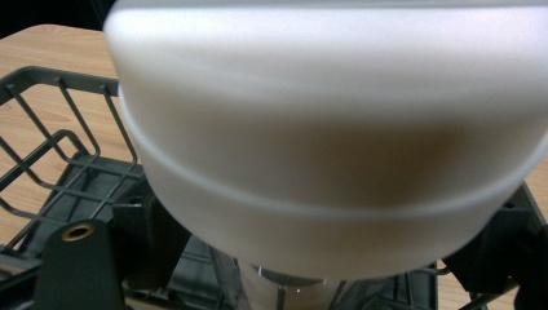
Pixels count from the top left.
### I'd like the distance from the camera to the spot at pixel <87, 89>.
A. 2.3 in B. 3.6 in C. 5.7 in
C

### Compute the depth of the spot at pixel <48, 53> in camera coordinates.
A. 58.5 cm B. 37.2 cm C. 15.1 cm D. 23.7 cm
B

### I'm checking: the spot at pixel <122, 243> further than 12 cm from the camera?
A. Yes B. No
B

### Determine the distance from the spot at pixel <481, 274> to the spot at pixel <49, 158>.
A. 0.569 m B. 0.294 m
B

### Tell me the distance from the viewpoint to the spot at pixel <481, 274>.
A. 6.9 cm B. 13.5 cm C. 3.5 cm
A

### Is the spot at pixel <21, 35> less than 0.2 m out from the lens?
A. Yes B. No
B

